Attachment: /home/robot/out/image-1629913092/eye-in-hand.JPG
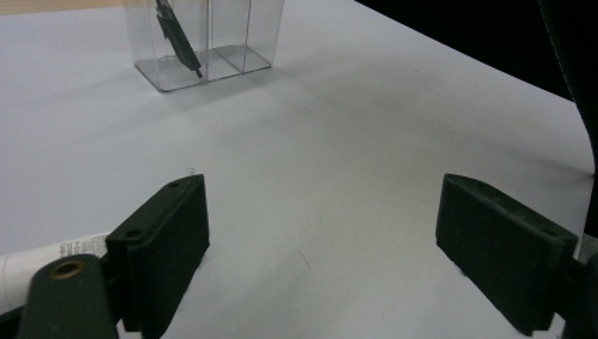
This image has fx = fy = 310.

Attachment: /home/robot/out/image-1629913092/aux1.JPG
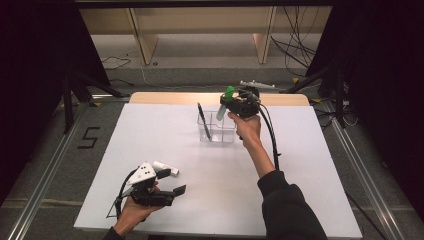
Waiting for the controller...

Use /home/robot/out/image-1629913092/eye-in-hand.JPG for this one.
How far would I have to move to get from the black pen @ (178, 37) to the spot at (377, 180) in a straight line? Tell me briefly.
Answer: That's roughly 0.190 m.
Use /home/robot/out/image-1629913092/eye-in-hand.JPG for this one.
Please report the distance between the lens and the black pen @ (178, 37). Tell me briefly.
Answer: About 0.236 m from the camera.
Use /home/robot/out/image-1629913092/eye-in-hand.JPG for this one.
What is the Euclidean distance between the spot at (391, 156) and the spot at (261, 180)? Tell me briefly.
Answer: Roughly 0.119 m in a straight line.
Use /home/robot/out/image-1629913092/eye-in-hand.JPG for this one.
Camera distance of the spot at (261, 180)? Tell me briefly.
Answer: Roughly 0.214 m.
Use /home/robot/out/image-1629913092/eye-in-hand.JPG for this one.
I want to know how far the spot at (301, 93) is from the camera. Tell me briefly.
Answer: It's about 0.307 m away.
